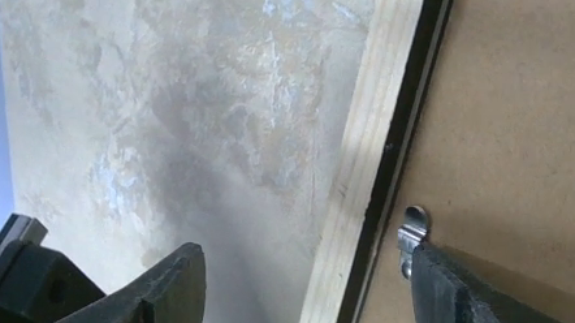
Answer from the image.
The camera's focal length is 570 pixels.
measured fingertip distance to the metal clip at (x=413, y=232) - 29 mm.
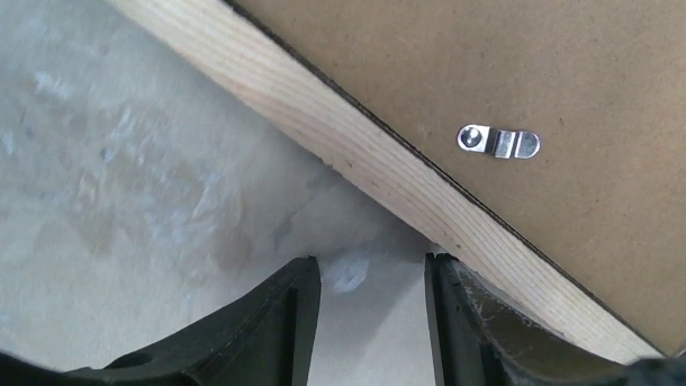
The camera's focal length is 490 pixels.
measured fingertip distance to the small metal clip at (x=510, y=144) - 54 mm.
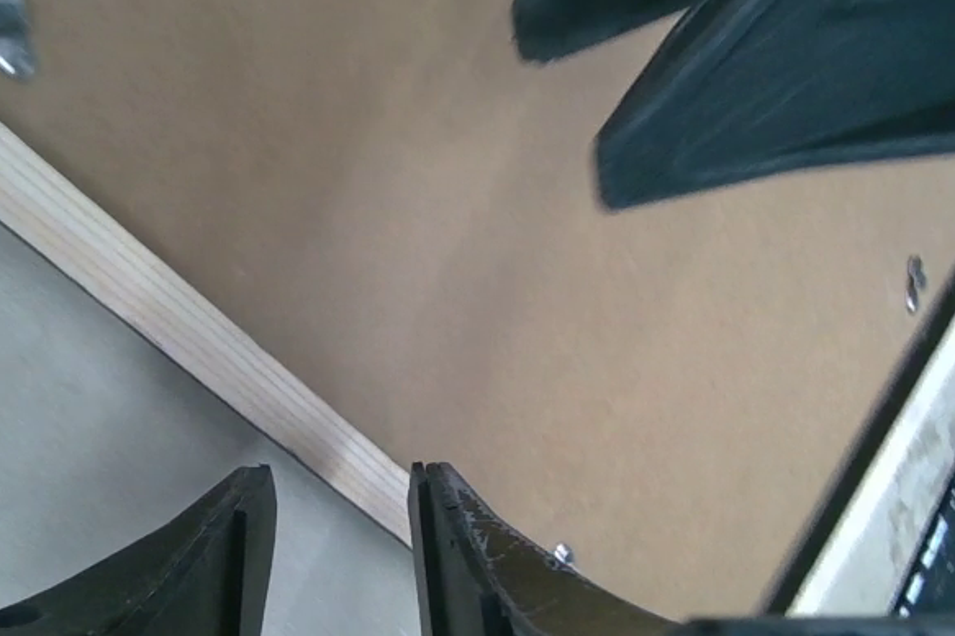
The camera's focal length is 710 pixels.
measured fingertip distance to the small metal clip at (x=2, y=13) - 116 mm.
